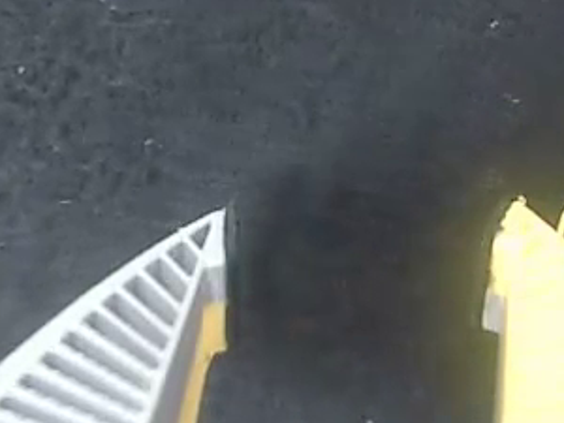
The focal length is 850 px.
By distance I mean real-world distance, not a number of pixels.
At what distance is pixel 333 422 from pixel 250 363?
0.017m

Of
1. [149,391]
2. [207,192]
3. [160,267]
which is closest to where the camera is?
[149,391]

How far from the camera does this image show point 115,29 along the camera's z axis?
0.130 meters

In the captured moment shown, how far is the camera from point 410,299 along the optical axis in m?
0.139

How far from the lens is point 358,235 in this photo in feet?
0.448

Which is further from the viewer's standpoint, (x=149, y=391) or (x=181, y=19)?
(x=181, y=19)

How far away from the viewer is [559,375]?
0.095 meters

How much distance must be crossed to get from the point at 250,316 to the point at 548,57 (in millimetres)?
62

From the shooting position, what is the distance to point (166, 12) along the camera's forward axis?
129 mm

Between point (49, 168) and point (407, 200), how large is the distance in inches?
2.20

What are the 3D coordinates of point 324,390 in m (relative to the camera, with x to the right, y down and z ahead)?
(0.007, 0.029, 0.142)

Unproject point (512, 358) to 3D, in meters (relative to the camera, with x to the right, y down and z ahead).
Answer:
(0.026, 0.016, 0.098)

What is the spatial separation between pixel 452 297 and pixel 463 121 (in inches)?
1.12

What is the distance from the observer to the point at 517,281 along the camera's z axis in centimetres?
10.8

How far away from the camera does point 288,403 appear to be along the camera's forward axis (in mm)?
142

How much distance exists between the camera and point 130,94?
0.132 m

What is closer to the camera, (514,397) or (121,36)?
(514,397)

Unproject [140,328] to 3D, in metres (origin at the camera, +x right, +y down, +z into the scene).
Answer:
(-0.016, 0.013, 0.101)

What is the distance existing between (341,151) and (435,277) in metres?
0.025

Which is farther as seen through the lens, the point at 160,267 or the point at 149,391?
the point at 160,267

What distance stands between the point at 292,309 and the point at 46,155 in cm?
4.5

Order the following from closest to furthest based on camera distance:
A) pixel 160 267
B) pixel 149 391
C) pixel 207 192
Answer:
pixel 149 391 → pixel 160 267 → pixel 207 192

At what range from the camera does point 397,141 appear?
133 mm
